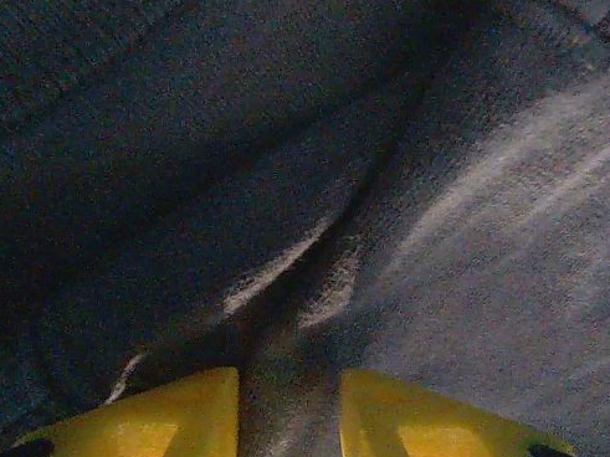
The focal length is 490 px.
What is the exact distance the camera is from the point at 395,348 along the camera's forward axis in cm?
9.3

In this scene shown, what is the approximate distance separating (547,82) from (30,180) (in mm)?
78

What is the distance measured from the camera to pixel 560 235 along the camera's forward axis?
92 mm

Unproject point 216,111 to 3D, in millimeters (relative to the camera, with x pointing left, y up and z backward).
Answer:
(13, 17, -70)

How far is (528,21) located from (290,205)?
0.046 meters

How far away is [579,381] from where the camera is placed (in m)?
0.114

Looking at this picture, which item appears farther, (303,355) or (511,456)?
(303,355)

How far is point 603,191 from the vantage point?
8.9cm

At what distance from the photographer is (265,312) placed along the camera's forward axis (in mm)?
80

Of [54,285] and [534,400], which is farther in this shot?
[534,400]

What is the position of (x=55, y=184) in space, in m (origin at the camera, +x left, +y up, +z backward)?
(0.037, 0.007, -0.070)

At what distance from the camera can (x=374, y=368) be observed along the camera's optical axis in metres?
0.093

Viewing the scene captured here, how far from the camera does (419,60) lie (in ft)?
0.258

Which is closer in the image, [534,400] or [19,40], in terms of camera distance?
[19,40]

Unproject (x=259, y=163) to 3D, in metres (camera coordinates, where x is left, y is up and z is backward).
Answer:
(0.007, 0.010, -0.075)

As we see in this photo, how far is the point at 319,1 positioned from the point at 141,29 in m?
0.026

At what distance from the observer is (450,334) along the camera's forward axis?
9.7cm

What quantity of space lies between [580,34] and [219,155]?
5.7cm

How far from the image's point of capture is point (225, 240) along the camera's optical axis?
0.072 m

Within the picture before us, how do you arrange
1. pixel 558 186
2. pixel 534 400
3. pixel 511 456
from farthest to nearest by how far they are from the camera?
1. pixel 534 400
2. pixel 558 186
3. pixel 511 456

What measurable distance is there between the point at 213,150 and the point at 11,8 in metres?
0.033

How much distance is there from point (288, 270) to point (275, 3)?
40 millimetres

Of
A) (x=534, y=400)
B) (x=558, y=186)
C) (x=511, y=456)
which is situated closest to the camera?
(x=511, y=456)
